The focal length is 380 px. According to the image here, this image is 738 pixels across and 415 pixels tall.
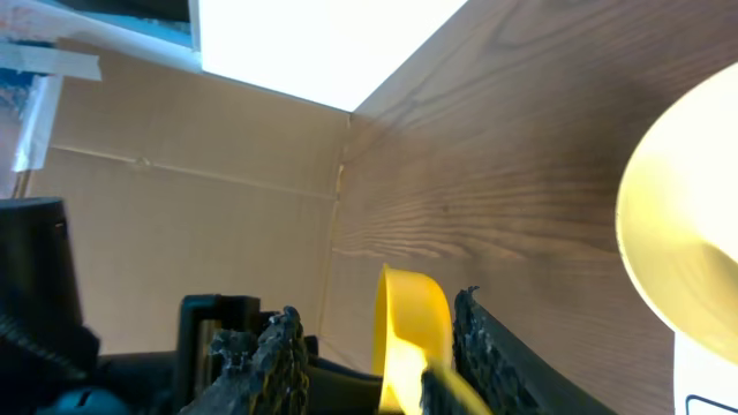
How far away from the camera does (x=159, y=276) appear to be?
0.735 meters

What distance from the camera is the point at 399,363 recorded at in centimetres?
14.2

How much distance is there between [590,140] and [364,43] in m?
0.447

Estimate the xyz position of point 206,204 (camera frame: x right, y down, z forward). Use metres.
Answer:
(-0.330, -0.002, 0.779)

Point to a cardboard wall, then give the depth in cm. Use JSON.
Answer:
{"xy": [174, 173], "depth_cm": 76.7}

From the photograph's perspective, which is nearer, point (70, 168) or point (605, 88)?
point (605, 88)

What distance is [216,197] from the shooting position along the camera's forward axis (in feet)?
2.582

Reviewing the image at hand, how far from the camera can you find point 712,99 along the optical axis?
15.1cm

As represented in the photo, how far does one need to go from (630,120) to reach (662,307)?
0.165m

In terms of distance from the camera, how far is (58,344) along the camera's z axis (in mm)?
145

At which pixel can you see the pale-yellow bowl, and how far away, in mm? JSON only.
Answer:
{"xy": [680, 219], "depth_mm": 178}

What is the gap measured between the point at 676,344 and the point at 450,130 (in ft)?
1.113

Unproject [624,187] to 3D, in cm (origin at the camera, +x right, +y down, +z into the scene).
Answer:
(12.3, -0.9, 17.7)

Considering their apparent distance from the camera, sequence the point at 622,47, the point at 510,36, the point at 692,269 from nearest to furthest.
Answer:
the point at 692,269 → the point at 622,47 → the point at 510,36

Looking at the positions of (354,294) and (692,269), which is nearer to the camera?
(692,269)

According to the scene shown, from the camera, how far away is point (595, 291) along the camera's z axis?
0.873ft

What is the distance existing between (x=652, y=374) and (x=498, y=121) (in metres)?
0.262

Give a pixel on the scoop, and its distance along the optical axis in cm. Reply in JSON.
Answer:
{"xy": [404, 329], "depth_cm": 14.5}

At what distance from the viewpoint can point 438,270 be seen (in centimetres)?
45.4

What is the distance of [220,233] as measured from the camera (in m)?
0.781
